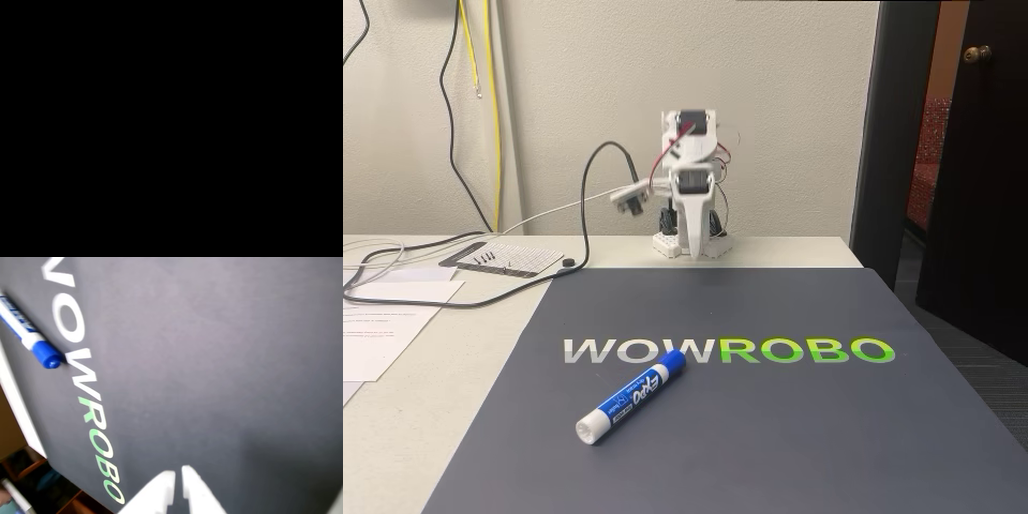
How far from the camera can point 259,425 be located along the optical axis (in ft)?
0.330

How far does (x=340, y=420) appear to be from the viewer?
3.13 inches

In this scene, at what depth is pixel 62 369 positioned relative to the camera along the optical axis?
0.191 m

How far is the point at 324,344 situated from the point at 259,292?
32 millimetres

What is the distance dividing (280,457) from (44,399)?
10.67 inches

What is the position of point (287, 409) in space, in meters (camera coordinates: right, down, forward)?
(0.056, 0.010, 0.090)

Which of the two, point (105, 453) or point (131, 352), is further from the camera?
point (105, 453)

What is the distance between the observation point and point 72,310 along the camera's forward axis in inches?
5.69

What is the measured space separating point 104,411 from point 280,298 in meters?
0.162

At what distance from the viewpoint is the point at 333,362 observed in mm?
73

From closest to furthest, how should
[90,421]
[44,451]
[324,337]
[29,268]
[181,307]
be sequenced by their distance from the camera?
[324,337], [181,307], [29,268], [90,421], [44,451]

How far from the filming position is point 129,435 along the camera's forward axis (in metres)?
0.172

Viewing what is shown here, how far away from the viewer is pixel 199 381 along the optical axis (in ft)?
0.358

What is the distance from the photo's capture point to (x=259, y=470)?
112 millimetres

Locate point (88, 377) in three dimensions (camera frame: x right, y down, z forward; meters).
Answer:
(-0.075, -0.010, 0.170)

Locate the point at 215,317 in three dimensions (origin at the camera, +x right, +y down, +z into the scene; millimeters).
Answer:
(22, -34, 90)

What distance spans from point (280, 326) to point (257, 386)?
2.9cm

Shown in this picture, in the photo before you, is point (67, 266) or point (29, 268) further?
point (29, 268)

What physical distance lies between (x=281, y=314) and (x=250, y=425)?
0.057m

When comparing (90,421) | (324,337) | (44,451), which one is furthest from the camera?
(44,451)

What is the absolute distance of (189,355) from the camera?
4.16 inches

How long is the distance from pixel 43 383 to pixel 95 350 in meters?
0.127

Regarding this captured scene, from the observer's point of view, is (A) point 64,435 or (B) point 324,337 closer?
(B) point 324,337
